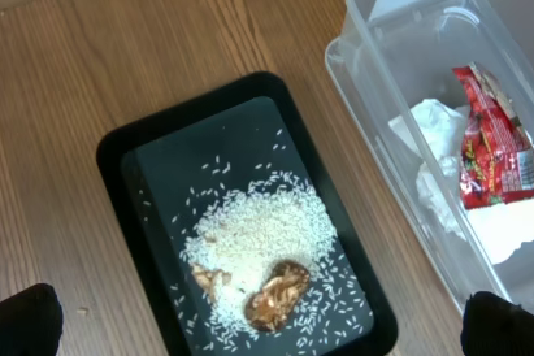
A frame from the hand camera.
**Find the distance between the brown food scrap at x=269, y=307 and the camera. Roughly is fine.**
38 centimetres

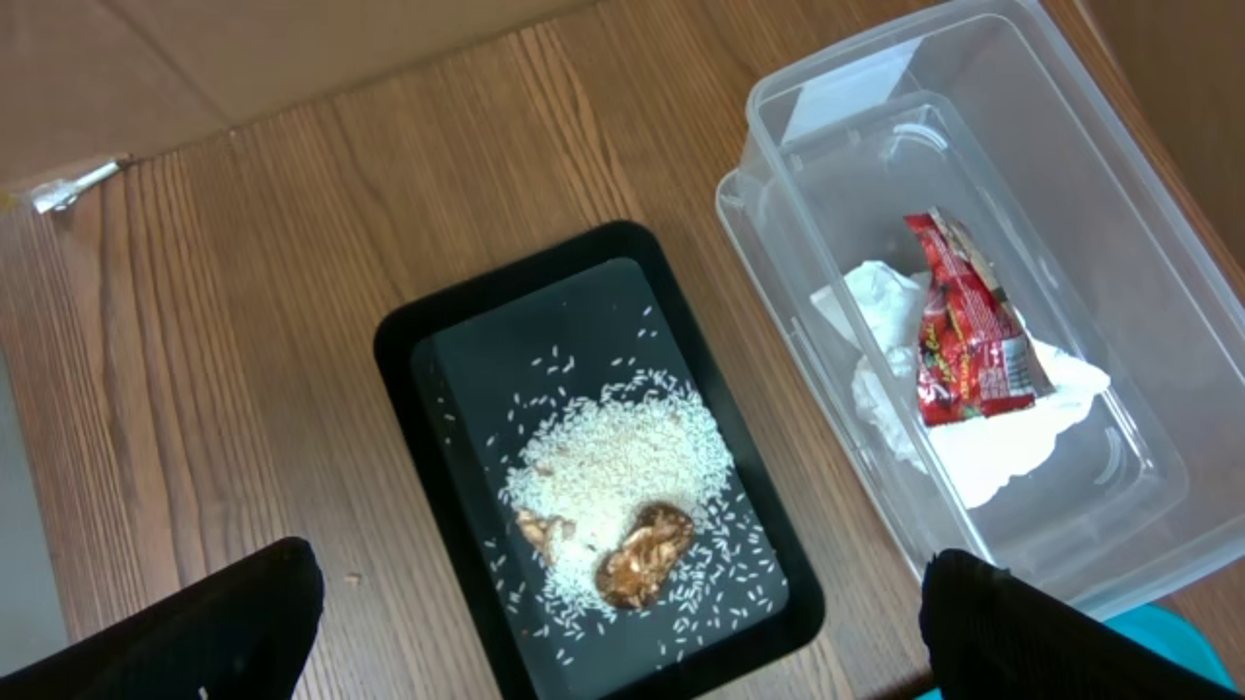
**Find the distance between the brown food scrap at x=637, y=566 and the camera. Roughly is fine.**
38 centimetres

